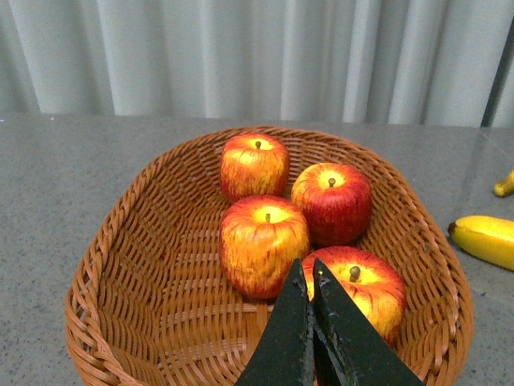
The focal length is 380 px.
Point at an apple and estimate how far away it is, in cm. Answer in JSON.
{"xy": [264, 235], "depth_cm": 25.0}
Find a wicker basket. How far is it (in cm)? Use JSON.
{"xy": [160, 332], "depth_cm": 24.9}
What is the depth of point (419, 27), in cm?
57.8
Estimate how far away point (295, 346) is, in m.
0.066
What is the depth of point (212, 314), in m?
0.265
